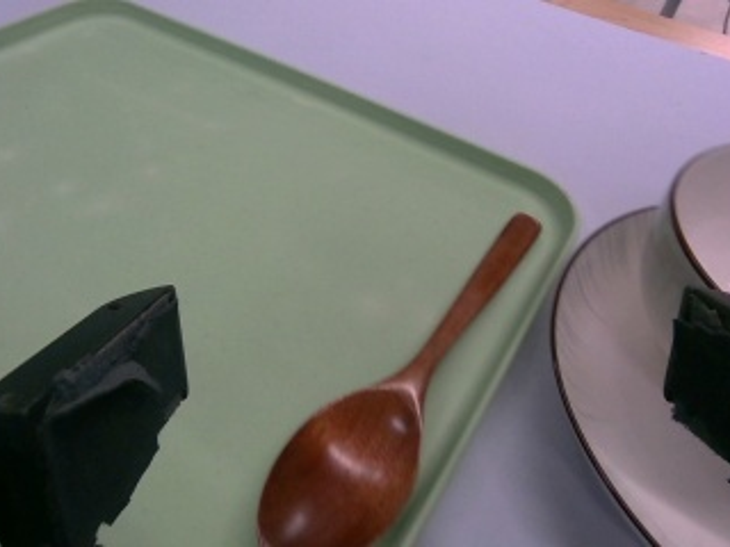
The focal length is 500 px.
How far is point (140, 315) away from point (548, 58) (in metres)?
0.366

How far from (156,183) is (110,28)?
0.586 feet

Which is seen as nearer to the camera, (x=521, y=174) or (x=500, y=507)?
(x=500, y=507)

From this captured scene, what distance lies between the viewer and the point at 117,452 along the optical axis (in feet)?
0.232

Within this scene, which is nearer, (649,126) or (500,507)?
(500,507)

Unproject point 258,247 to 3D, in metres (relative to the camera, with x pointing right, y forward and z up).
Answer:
(-0.049, 0.233, 0.012)

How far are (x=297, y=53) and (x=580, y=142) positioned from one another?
0.655 feet

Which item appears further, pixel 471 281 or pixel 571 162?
pixel 571 162

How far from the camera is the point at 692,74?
1.152 ft

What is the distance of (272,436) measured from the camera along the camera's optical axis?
0.584 ft

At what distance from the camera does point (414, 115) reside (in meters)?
0.308

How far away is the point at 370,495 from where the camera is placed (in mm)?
151

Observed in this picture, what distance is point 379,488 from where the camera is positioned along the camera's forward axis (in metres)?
0.153

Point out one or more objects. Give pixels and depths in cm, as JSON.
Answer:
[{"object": "green tray", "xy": [128, 217], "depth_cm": 24.2}, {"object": "white plate", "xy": [607, 388], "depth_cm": 18.6}, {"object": "brown wooden spoon", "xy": [400, 399], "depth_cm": 17.4}]

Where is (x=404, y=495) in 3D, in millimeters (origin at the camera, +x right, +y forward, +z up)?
(13, 159, -72)

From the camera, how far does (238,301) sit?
21.3 cm

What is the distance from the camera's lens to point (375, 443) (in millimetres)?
160

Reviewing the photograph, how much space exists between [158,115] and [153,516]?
22.3cm
